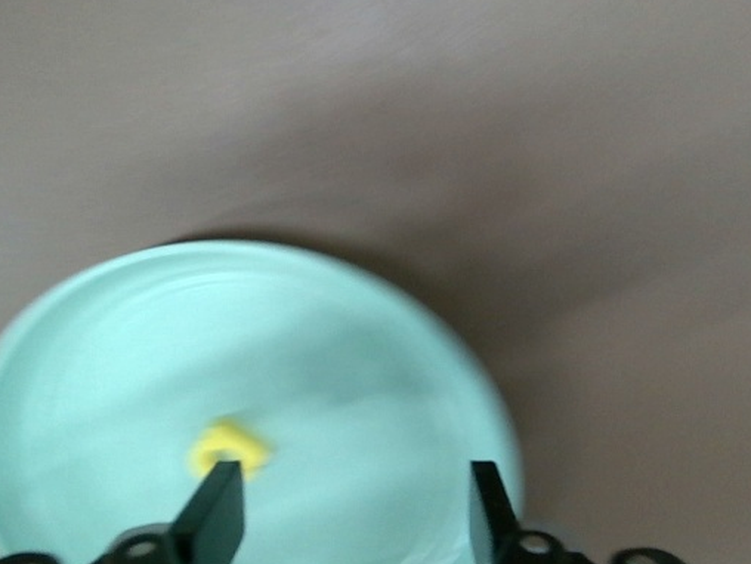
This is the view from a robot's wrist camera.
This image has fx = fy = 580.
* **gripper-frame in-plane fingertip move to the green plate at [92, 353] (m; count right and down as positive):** [-0.096, -0.029]
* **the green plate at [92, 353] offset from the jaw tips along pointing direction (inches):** 1.6
